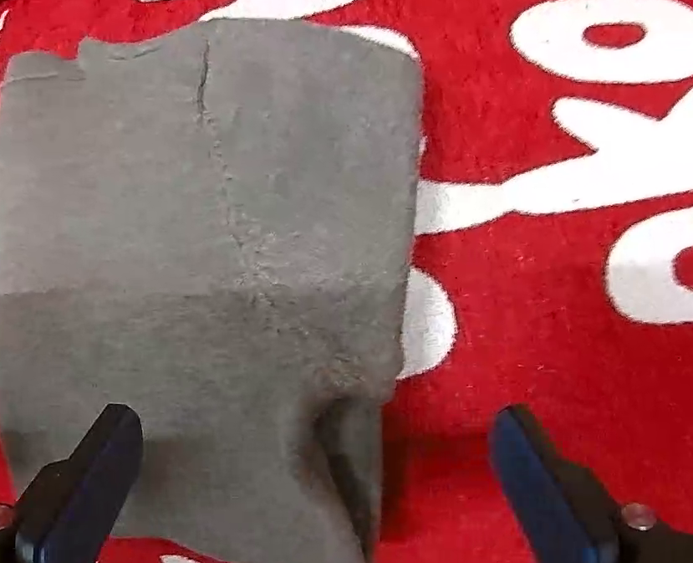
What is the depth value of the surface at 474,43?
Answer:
about 0.262 meters
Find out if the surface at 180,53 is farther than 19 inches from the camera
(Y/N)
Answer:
N
